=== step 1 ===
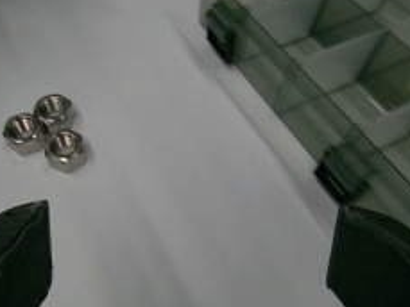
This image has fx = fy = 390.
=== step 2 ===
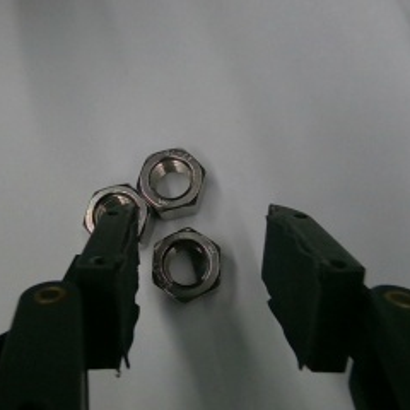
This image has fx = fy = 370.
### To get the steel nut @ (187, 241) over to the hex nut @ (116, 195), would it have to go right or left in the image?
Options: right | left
left

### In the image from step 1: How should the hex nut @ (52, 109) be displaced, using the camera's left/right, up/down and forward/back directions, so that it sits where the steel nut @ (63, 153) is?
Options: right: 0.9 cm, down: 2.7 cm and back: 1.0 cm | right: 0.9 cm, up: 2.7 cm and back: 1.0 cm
right: 0.9 cm, down: 2.7 cm and back: 1.0 cm

